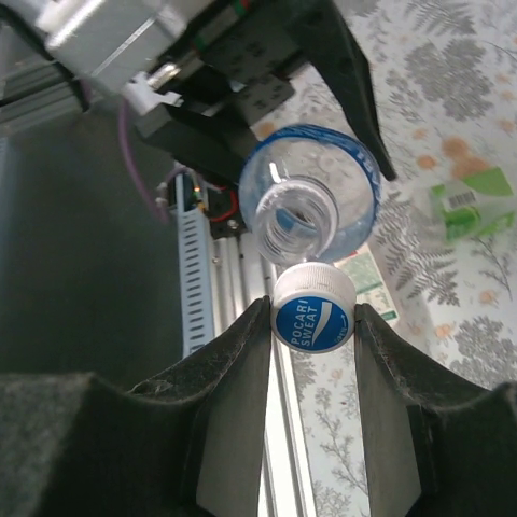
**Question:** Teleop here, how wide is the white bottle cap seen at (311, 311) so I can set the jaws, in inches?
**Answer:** 1.1 in

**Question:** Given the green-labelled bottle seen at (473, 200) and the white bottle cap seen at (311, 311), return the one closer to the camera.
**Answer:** the white bottle cap

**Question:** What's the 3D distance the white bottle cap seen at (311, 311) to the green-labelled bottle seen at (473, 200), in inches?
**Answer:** 13.1 in

